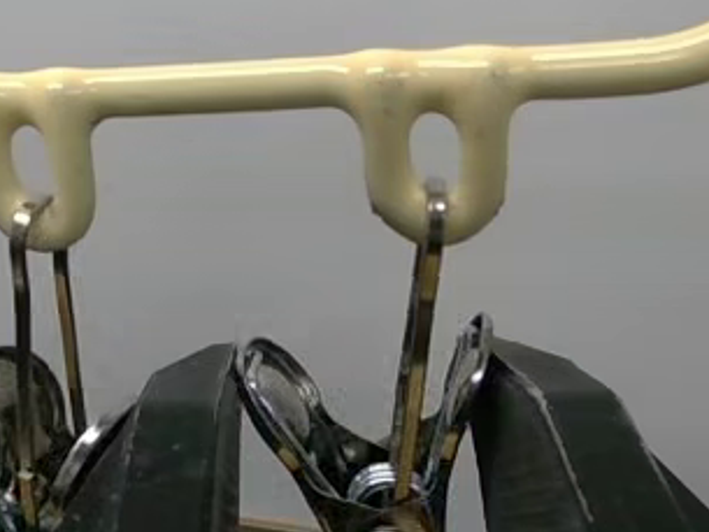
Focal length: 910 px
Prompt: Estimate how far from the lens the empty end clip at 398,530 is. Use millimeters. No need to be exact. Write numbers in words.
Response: One hundred four millimetres

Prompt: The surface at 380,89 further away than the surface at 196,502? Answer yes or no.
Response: Yes

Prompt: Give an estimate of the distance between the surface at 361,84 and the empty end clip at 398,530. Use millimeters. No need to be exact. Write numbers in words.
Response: Fifty-one millimetres

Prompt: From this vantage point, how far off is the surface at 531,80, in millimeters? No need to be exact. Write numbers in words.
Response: One hundred six millimetres

